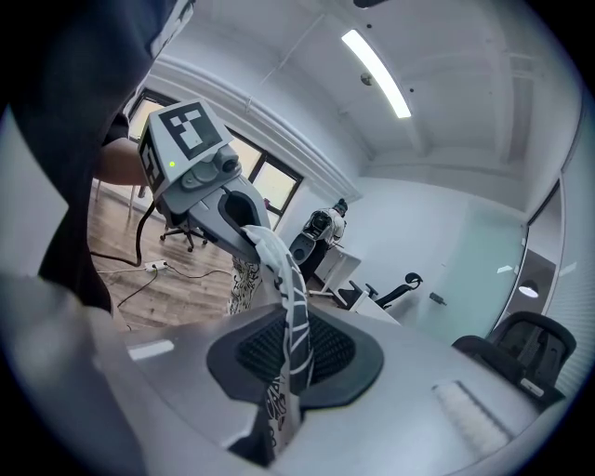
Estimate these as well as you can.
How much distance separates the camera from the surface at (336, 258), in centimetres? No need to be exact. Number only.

240

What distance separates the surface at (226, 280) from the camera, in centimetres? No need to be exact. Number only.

152

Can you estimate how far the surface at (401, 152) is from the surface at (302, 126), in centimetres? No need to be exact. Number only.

208

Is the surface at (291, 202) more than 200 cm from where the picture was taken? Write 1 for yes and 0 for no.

1

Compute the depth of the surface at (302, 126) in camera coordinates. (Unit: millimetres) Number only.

2083

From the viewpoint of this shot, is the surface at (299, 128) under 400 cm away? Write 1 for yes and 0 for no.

1

